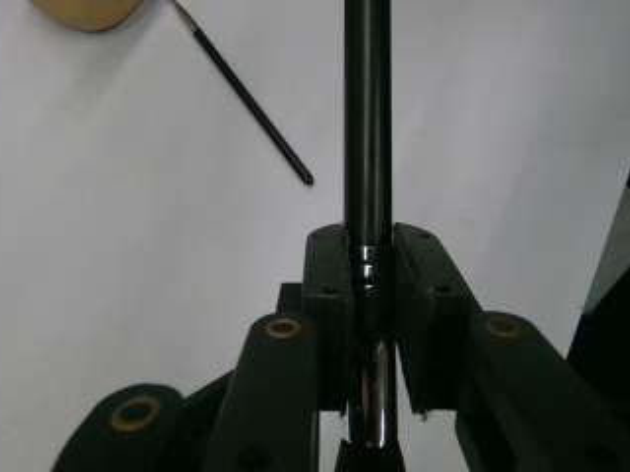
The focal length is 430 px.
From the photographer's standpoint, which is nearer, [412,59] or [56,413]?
[56,413]

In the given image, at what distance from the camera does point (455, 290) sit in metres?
0.074

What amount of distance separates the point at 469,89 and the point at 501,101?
0.062 ft

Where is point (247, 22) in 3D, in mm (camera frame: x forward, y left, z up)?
(252, 40, 126)

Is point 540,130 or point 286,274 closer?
point 286,274

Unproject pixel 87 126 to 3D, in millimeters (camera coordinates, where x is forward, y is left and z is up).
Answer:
(234, 124, 59)

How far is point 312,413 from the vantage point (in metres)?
0.053

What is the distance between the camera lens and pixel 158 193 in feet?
0.737

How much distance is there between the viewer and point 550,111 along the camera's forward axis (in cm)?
23.8

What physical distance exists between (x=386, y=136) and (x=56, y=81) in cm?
23.1

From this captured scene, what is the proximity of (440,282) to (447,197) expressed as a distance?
159 mm

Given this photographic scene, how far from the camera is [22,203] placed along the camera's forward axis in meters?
0.223

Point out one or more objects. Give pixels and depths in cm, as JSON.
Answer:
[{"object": "thick black pen", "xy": [365, 118], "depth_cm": 8.6}, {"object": "thin black brush", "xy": [245, 93], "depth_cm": 23.6}]

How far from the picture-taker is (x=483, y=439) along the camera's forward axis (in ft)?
0.213

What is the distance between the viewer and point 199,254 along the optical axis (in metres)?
0.217

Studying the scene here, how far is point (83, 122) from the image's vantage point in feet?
0.771

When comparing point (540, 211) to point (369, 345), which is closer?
point (369, 345)

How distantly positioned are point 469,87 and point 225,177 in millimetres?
147
